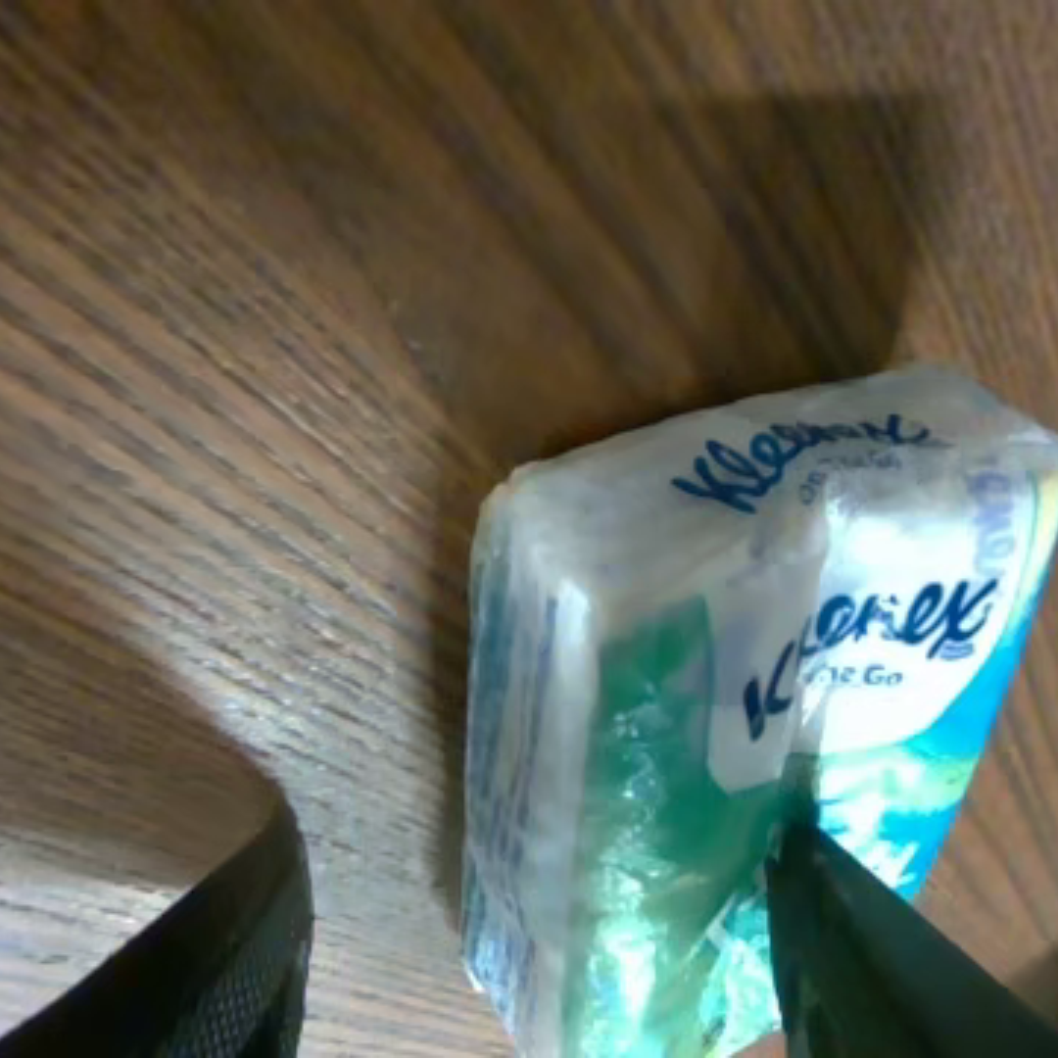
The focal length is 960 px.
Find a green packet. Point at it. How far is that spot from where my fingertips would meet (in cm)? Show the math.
Where the fingertips would meet: at (527, 875), depth ≈ 9.5 cm
Green packet: at (762, 568), depth ≈ 7.1 cm
Ahead = object depth - fingertip depth = 7.1 - 9.5 = -2.4 cm
Right of the fingertips ≈ 1.7 cm
Down from the fingertips ≈ -3.2 cm
Distance = √(ahead² + right² + down²) = √((-2.4)² + 1.7² + (-3.2)²) = 4.3 cm
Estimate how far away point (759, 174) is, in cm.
8.2
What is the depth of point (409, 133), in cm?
6.5
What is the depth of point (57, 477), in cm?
6.5
